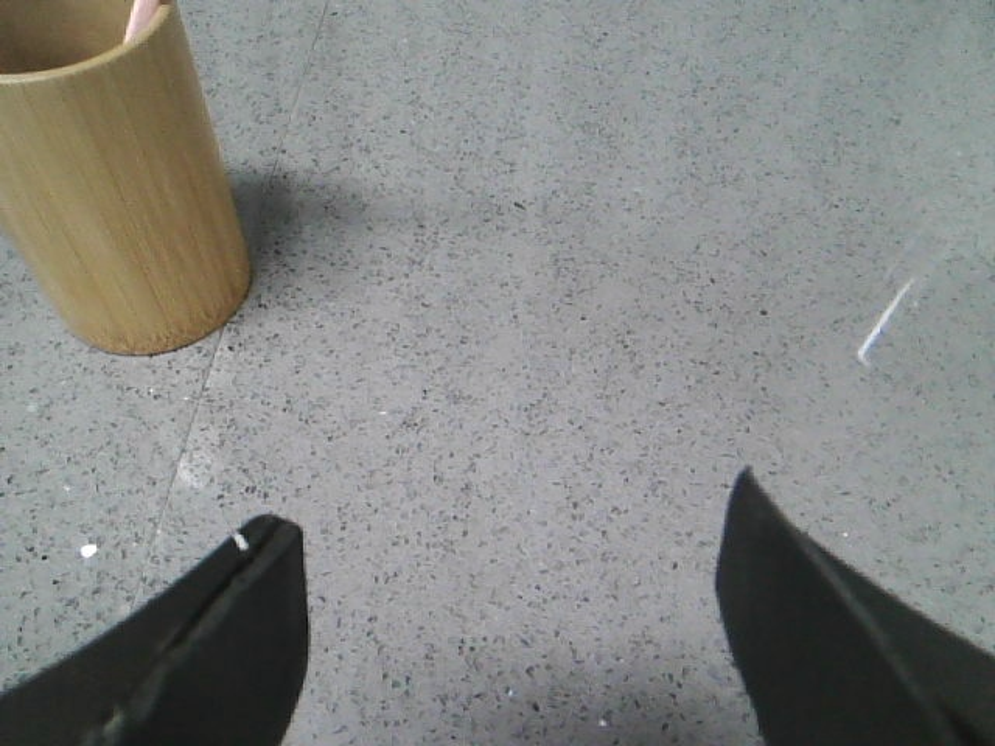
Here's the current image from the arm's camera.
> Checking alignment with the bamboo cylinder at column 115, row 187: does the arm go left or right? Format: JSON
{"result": "left"}
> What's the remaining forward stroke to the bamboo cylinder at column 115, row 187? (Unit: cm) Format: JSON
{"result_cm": 15.2}
